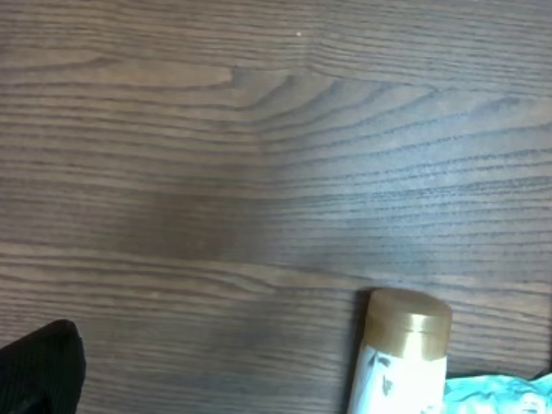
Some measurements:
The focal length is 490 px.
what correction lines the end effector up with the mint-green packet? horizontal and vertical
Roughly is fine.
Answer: Right by 10 cm, down by 17 cm.
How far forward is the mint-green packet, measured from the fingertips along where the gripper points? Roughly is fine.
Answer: About 12 cm.
